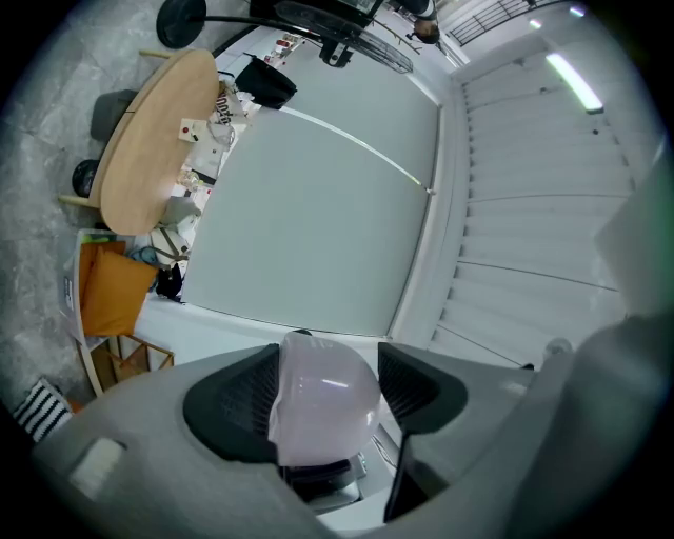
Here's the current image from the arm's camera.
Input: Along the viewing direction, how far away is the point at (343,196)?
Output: 130.4 centimetres
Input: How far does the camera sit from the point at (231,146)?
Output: 90.2 centimetres
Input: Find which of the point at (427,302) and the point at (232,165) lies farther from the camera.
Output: The point at (427,302)
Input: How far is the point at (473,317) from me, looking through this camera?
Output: 125.1 centimetres
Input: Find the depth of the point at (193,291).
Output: 94.2 centimetres
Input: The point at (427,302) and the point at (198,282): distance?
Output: 206.3 centimetres
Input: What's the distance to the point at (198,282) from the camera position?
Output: 95.4 centimetres
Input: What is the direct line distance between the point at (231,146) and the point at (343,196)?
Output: 99.4 centimetres
